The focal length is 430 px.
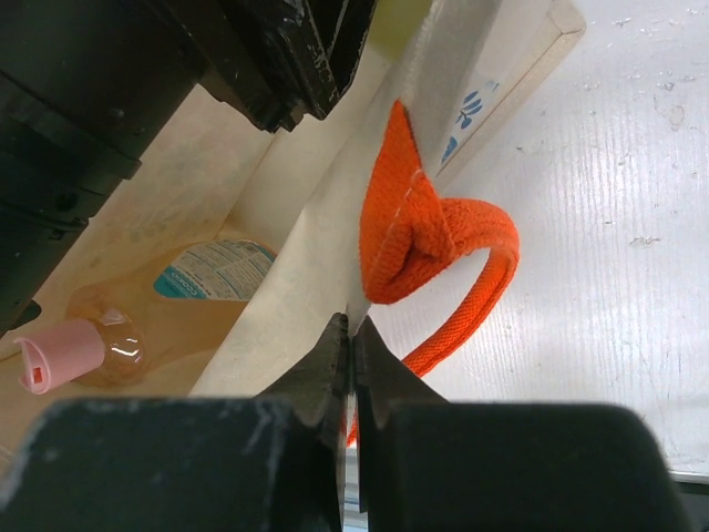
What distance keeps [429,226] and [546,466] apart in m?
0.096

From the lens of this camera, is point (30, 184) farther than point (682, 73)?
No

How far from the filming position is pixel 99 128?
0.351 feet

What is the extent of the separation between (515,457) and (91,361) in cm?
24.8

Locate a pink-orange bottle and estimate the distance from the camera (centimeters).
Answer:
(100, 344), 22.9 centimeters

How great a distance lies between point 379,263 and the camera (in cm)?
13.0

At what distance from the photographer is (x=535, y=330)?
0.312 metres

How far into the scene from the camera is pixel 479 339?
1.081 ft

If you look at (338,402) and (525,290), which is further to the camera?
(525,290)

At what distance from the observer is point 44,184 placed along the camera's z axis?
10.5 cm

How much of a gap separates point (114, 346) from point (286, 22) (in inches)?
7.86

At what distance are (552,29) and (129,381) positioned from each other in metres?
0.329

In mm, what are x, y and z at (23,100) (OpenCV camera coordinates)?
(-74, -38, 95)

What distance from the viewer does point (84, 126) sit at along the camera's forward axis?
105mm

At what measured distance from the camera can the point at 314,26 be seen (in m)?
0.115

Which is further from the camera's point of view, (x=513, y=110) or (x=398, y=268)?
(x=513, y=110)

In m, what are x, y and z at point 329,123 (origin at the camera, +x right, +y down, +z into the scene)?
(-0.021, -0.112, 0.331)

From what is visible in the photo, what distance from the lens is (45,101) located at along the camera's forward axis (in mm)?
97

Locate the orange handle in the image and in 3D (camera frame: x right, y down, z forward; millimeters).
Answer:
(444, 244), at (25, -7, 123)
